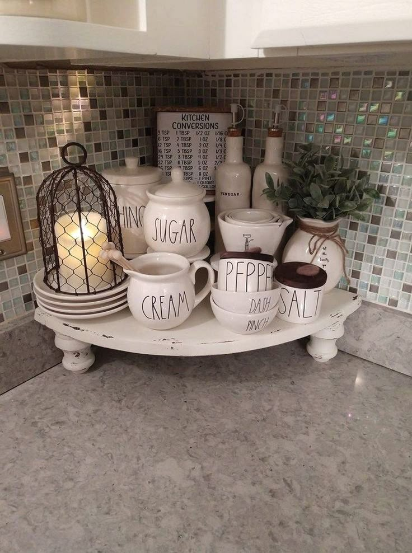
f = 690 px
The white wooden tiered tray is at a depth of 1.094 m.
The camera's distance to the vinegar bottle located at <231, 177> is greater than its distance to the cream pitcher located at <165, 289> by 0.181 m.
The wire cage lantern appears at a camera distance of 1.109 m.
